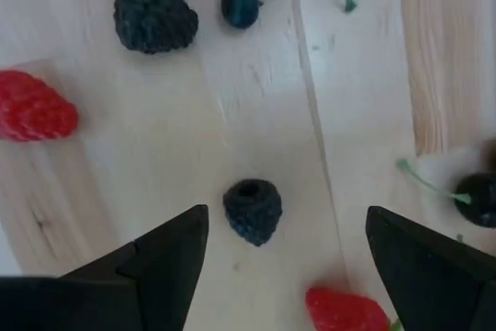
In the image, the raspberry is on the left.
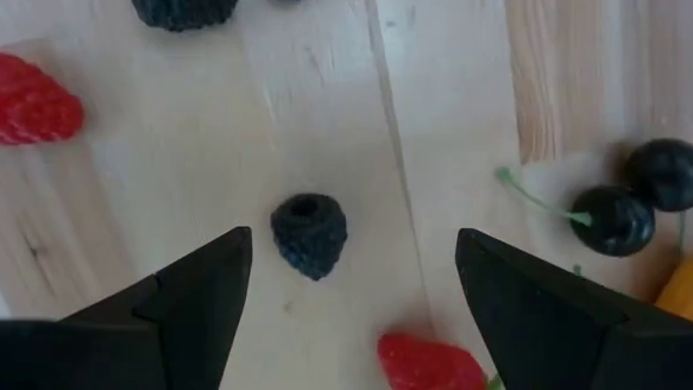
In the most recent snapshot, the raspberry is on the left.
